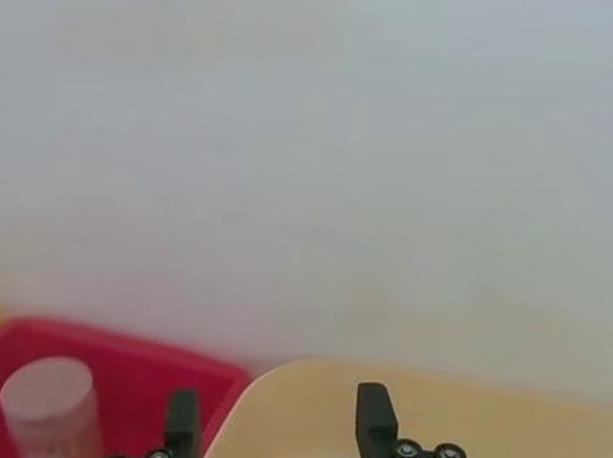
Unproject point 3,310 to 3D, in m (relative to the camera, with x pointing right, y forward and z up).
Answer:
(-0.216, 0.408, -0.058)

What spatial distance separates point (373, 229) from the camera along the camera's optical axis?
32.4 centimetres

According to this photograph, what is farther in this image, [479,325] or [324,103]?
[479,325]

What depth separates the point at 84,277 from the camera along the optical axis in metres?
0.385

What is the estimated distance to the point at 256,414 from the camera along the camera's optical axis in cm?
33.4

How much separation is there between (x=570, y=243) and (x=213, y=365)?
0.206 meters

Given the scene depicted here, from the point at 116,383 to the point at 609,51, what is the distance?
321 millimetres

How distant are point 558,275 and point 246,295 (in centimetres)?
17.1

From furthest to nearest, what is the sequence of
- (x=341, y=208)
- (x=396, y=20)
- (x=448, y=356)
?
(x=448, y=356) → (x=341, y=208) → (x=396, y=20)

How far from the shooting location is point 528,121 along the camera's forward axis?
0.282m

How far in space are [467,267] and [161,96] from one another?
18.4 cm

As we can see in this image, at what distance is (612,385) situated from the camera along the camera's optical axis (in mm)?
331

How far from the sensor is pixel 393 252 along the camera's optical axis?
327 millimetres

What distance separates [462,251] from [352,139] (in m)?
0.081

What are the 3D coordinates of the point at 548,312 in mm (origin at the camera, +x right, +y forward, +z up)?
(126, 322, -44)

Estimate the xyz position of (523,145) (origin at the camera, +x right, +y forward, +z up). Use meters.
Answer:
(0.099, 0.288, 0.038)

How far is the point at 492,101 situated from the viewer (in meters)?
0.281

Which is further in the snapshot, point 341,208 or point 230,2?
point 341,208

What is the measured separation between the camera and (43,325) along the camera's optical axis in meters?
0.385

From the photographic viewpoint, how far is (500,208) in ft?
0.995

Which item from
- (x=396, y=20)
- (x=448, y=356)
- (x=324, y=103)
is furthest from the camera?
(x=448, y=356)

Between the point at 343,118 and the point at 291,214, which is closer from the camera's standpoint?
the point at 343,118
